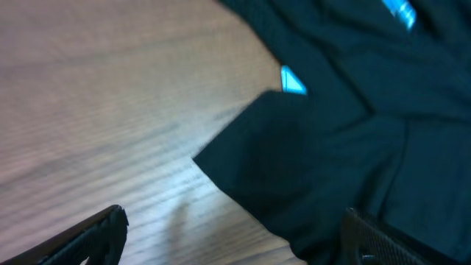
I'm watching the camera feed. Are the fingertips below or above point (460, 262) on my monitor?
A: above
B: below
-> A
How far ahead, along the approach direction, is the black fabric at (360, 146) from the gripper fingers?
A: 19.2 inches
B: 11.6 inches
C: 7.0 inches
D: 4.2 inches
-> D
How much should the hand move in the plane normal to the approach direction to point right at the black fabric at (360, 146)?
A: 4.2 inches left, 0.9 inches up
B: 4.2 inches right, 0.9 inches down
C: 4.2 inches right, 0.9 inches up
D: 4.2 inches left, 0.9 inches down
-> B
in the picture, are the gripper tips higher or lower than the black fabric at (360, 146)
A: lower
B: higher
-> A
